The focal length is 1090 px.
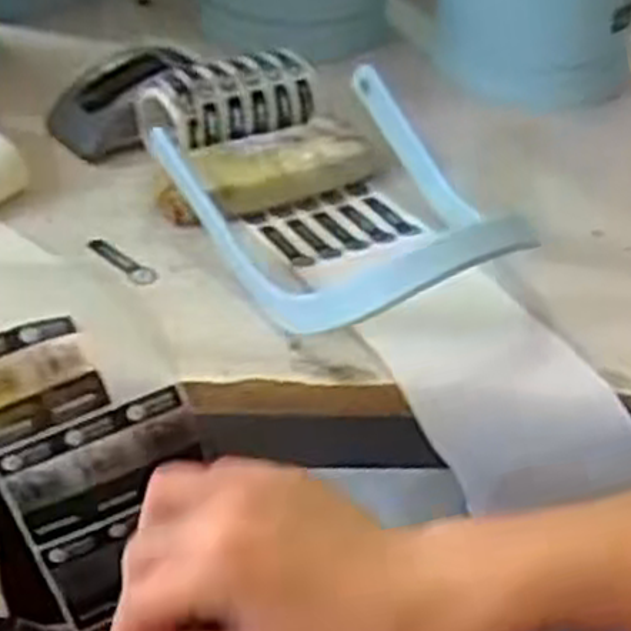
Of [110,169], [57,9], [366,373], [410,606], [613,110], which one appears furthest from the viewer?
[57,9]

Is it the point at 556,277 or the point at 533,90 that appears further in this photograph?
the point at 533,90

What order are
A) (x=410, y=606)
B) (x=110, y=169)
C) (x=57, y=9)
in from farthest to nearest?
(x=57, y=9), (x=110, y=169), (x=410, y=606)

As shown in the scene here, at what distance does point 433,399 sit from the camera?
1.837 feet

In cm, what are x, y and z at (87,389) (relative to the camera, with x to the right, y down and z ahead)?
(-11.3, 3.7, 54.3)

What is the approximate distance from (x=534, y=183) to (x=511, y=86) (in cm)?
10.7

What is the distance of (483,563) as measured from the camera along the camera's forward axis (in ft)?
1.34

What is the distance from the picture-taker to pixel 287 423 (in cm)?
56.2

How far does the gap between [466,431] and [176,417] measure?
0.15m

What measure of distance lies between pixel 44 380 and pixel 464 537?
0.23m

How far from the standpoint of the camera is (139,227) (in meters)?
0.66

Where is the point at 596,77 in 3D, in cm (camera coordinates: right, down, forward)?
(21.2, -17.9, 82.5)

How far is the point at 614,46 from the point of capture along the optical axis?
0.82 metres

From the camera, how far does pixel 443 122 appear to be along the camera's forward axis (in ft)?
2.55

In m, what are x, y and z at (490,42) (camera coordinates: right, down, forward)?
(0.131, -0.204, 0.820)

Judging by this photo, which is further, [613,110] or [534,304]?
[613,110]

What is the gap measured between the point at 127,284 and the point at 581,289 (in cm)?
26.2

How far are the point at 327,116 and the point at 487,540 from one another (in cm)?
38.2

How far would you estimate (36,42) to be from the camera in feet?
2.79

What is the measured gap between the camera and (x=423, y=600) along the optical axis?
40.3 centimetres

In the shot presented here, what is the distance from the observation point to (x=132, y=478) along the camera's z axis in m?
0.56

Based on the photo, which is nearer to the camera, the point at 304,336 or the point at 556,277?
the point at 304,336

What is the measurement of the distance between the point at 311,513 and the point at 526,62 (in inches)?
20.26
